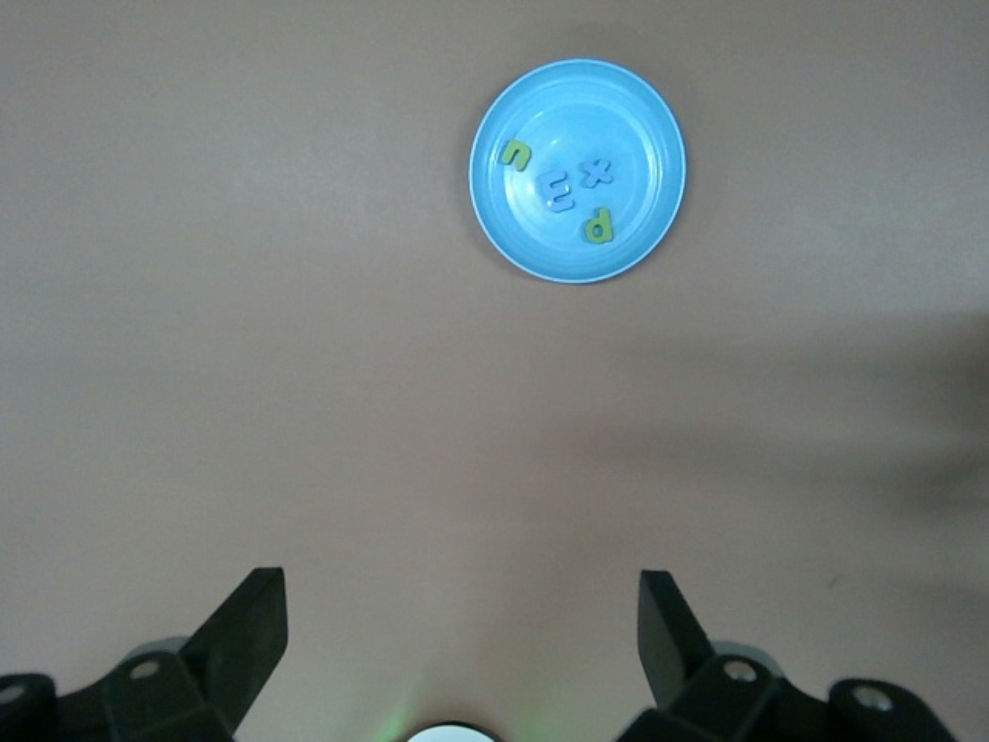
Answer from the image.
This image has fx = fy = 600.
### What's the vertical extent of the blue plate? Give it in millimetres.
I'd say 21 millimetres.

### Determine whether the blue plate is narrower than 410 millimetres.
yes

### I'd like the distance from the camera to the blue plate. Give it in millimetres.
Roughly 569 millimetres from the viewpoint.

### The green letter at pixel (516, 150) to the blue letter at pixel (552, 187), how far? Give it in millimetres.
Estimated: 48 millimetres.

